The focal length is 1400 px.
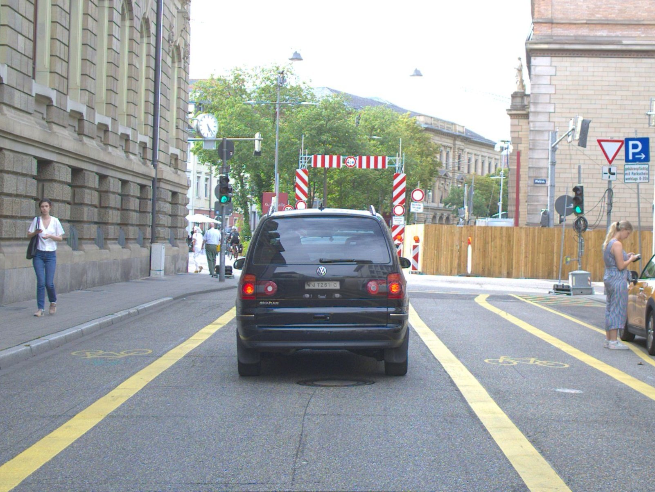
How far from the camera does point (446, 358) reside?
17103 millimetres

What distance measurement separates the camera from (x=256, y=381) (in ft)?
46.7

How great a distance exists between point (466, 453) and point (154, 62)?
32.8 metres

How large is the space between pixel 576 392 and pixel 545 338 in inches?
298

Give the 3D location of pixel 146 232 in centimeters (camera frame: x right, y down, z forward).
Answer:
(-500, -37, 3863)

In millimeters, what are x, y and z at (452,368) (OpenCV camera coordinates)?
(1421, 1379, 15975)

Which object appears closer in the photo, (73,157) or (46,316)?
(46,316)

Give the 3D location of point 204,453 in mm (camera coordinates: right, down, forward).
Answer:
(-849, 1428, 9710)

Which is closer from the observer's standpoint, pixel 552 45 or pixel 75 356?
pixel 75 356

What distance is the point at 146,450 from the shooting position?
9.88 m

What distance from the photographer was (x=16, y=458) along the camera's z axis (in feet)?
31.5

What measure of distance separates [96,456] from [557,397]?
17.7ft

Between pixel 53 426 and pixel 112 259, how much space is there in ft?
73.2

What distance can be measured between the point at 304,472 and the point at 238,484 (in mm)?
595

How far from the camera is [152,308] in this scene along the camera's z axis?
2669 centimetres

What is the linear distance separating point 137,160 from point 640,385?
22975 millimetres

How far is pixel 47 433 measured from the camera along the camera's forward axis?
10765 millimetres

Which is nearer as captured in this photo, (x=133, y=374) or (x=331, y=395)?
(x=331, y=395)

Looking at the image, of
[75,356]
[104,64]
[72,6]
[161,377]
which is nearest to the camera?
[161,377]

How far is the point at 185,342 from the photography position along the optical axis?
63.9 ft

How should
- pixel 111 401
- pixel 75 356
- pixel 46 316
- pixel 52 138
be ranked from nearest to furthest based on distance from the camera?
pixel 111 401 < pixel 75 356 < pixel 46 316 < pixel 52 138

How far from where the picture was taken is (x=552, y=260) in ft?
178

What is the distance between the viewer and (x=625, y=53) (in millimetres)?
58906
